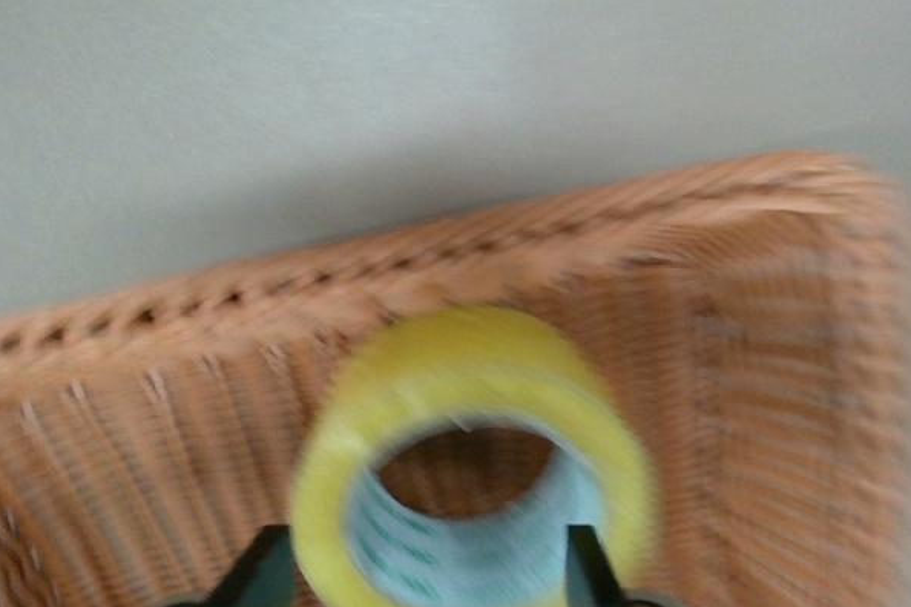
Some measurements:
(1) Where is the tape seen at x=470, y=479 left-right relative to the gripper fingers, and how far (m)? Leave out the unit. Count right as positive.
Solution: 0.012
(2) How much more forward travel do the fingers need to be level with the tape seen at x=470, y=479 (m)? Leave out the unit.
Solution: 0.077
